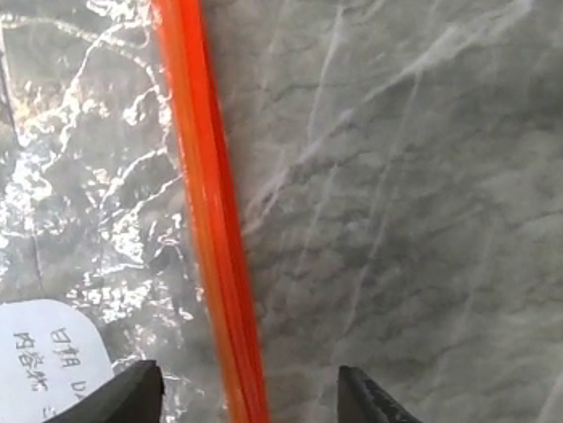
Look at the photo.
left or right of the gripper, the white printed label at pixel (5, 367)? left
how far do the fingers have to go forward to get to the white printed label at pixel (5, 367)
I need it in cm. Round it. 2
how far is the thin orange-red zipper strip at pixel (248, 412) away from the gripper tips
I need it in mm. 42
